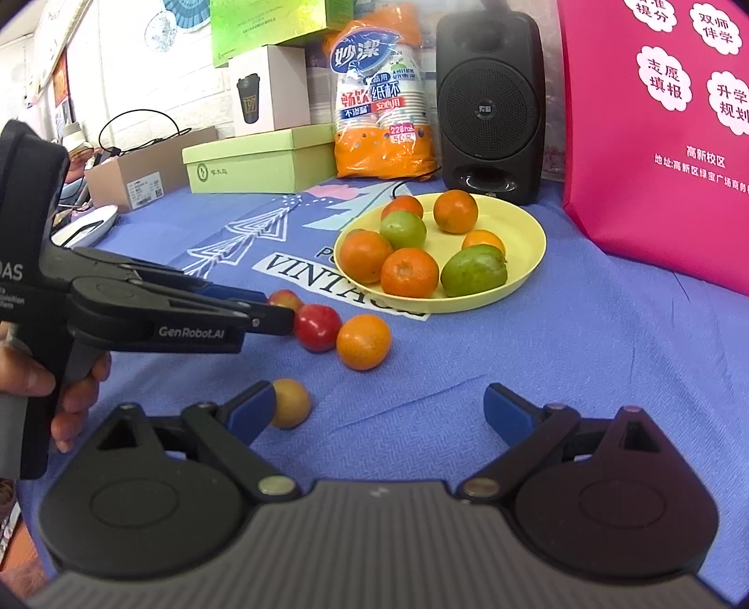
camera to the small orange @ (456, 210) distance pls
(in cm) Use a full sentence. The small orange @ (456, 210) lies at roughly 30.9cm from the camera.
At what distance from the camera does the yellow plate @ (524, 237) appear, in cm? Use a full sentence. The yellow plate @ (524, 237) sits 29.7cm from the camera.
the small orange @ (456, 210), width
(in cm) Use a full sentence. A gripper closing on the small orange @ (456, 210) needs an opening of about 4.3cm.
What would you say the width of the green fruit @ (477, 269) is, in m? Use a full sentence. The width across the green fruit @ (477, 269) works out to 0.031m.
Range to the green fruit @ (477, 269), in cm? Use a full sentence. The distance between the lens and the green fruit @ (477, 269) is 22.5cm.
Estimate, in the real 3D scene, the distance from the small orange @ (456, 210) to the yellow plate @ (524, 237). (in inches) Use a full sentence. distance from the small orange @ (456, 210) to the yellow plate @ (524, 237) is roughly 2.7in
